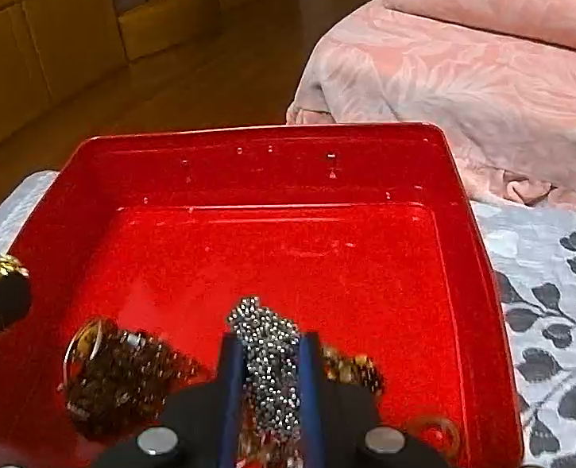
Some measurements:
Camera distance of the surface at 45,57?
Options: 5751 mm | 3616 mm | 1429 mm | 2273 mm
1429 mm
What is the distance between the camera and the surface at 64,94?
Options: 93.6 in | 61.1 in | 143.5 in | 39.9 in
61.1 in
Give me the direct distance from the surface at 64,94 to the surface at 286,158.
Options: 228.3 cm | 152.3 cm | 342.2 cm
152.3 cm
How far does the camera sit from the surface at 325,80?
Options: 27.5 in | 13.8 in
27.5 in
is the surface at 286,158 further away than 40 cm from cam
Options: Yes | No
No
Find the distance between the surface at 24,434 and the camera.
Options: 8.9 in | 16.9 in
8.9 in
